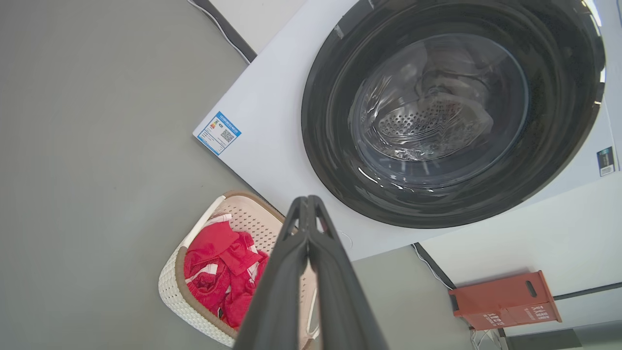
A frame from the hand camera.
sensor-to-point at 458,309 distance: 1672 mm
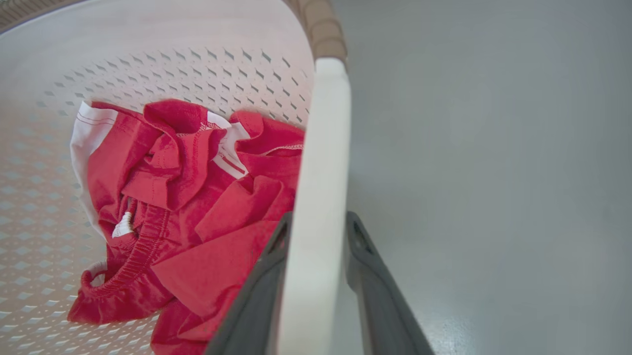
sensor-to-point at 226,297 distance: 152 mm
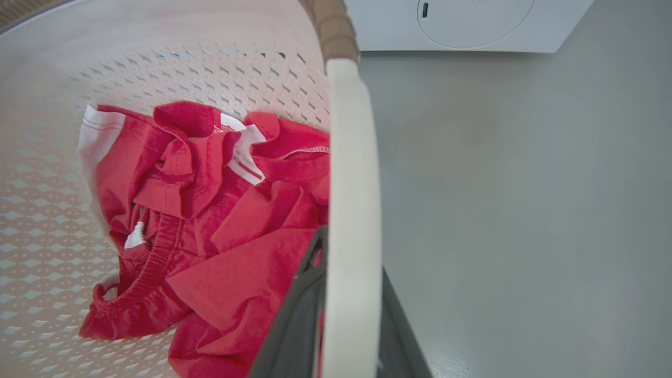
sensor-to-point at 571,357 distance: 159 mm
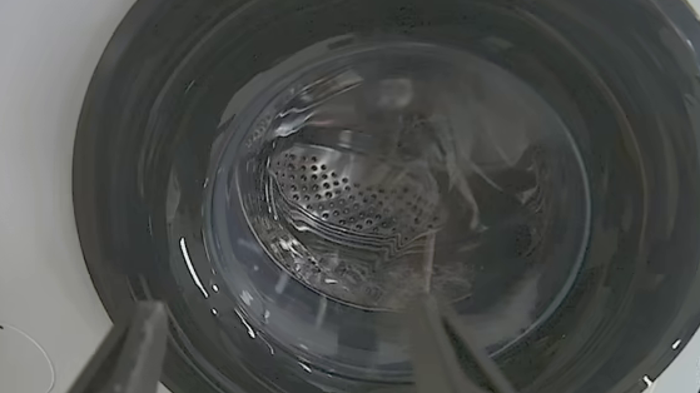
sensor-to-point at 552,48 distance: 434 mm
